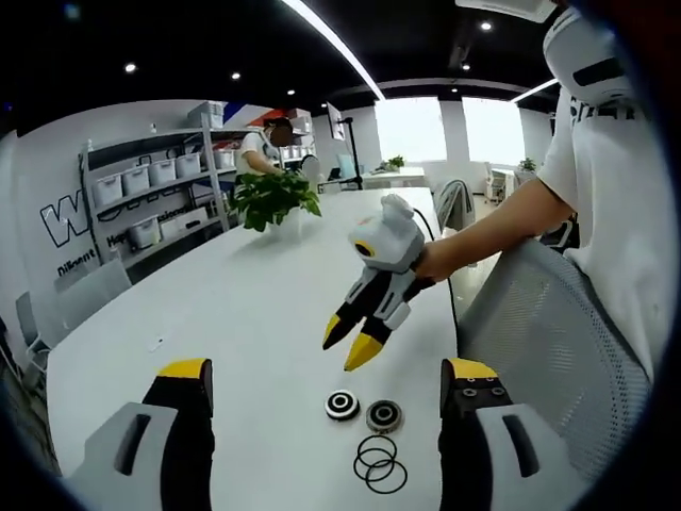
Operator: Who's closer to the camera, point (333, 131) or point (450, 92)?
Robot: point (333, 131)
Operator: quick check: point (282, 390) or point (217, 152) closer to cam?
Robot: point (282, 390)
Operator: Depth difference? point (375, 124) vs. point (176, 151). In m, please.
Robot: about 2.8 m
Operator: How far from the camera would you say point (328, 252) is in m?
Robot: about 0.7 m
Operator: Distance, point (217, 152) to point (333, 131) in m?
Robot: about 1.5 m
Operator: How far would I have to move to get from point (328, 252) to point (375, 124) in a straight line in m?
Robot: about 5.5 m
